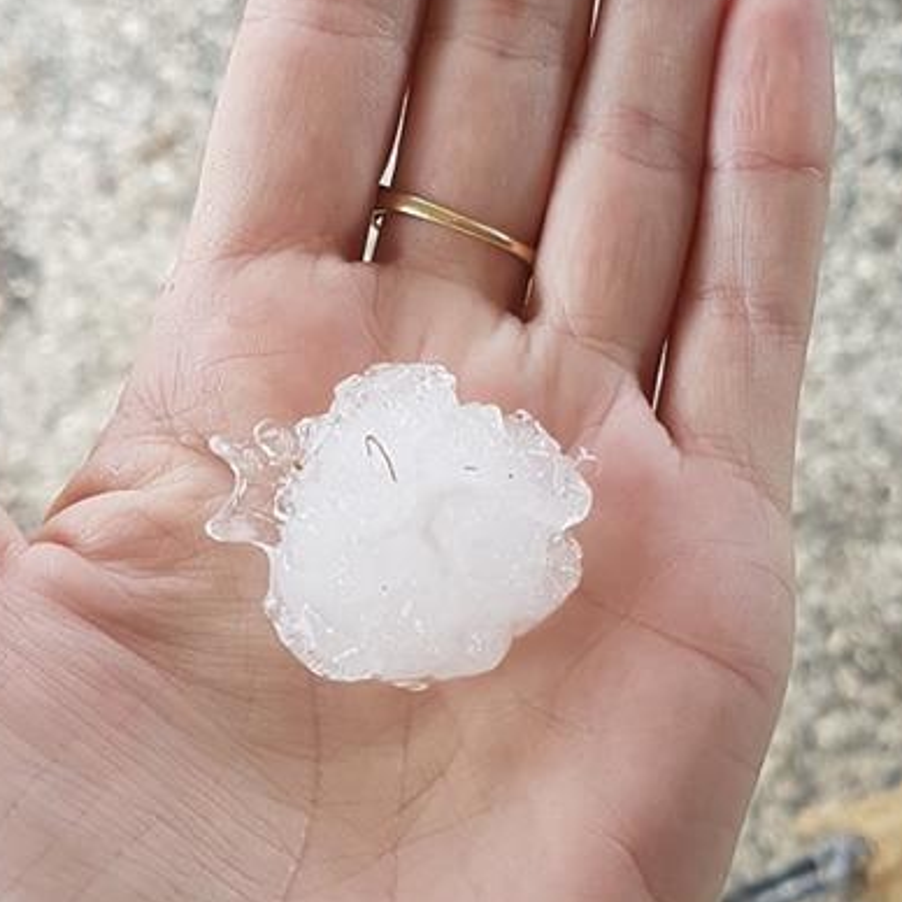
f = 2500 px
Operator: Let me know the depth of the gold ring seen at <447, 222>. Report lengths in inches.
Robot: 11.5 inches
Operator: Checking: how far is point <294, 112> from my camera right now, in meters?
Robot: 0.287 meters
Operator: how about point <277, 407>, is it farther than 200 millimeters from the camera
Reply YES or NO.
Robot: YES
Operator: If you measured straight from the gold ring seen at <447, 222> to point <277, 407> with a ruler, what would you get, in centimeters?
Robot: 3.3 centimeters
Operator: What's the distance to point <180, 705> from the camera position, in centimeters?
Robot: 25.5 centimeters
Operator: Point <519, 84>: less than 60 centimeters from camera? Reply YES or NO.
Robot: YES
